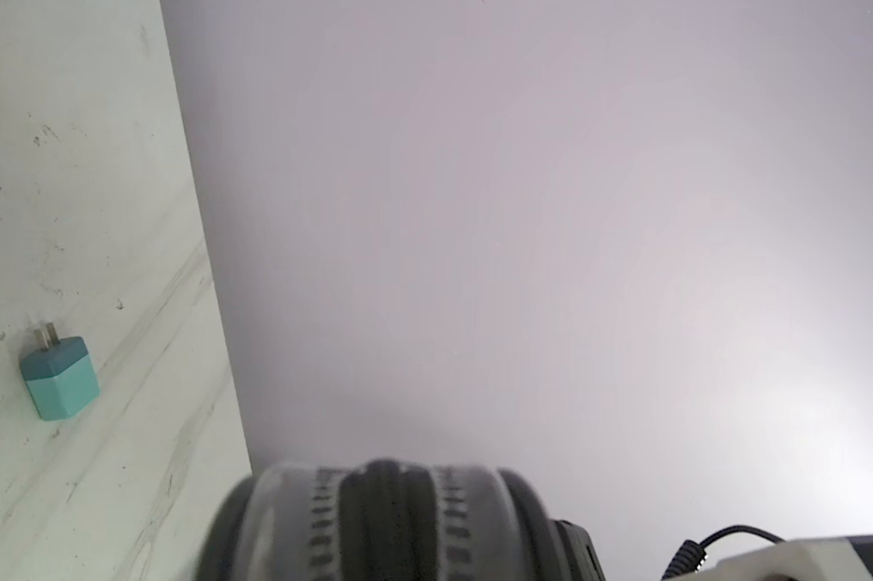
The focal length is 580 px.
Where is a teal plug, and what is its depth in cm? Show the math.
Pixel: (61, 380)
Opposite edges: (45, 341), (76, 413)
Size in the image = √((76 - 45)² + (413 - 341)²) = 78 px
True size ≈ 5.3 cm
Depth = focal length × true size / size in the image = 580 × 5.3 / 78 = 39.4 cm
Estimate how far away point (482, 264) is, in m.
0.74
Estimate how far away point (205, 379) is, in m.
0.66
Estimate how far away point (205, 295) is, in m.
0.69
